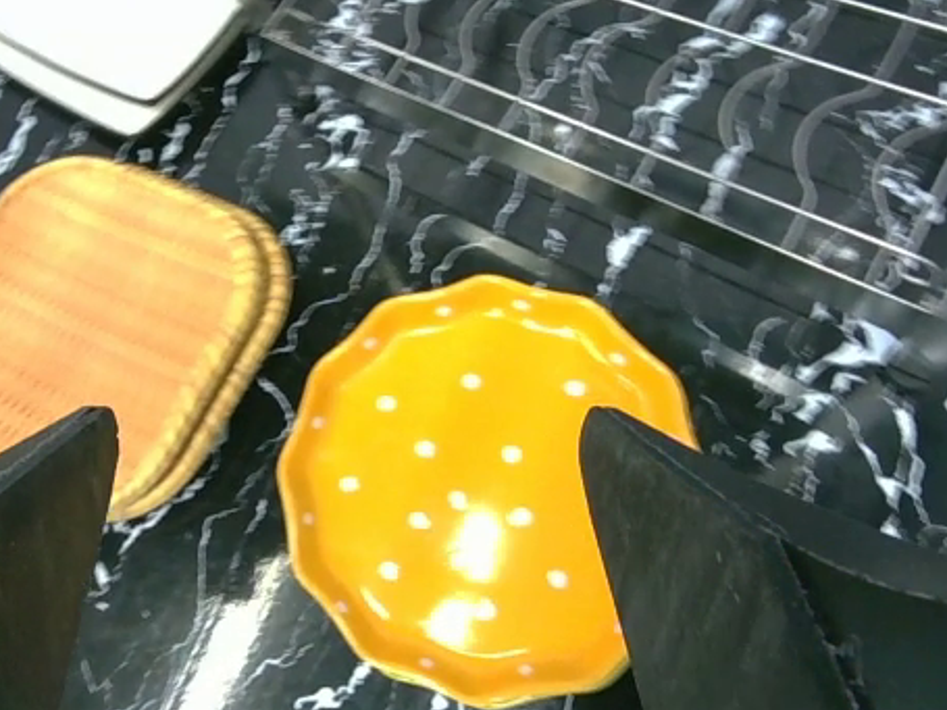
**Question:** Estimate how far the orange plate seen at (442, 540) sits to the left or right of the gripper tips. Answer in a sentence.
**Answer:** The horizontal offset in the image from the tool tip to the orange plate seen at (442, 540) is 1.7 inches to the right.

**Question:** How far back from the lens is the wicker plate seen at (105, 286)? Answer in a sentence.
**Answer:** From the viewpoint of this photo, the wicker plate seen at (105, 286) is 19.5 inches away.

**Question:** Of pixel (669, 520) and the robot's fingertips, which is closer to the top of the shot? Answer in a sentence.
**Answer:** The robot's fingertips are closer to the top edge than pixel (669, 520).

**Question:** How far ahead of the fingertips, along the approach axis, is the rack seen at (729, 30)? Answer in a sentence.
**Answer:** The fingertips would come level with the rack seen at (729, 30) after a forward move of 14.2 inches.

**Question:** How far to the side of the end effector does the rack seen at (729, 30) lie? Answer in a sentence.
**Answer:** The horizontal offset in the image from the tool tip to the rack seen at (729, 30) is 8.9 inches to the right.

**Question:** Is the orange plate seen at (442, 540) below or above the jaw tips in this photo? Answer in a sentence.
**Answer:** In the photo, the orange plate seen at (442, 540) is below the jaw tips.

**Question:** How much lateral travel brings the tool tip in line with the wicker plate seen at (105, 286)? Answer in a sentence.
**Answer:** I need to move sideways to line up with the wicker plate seen at (105, 286), and the move is 5.9 inches to the left.

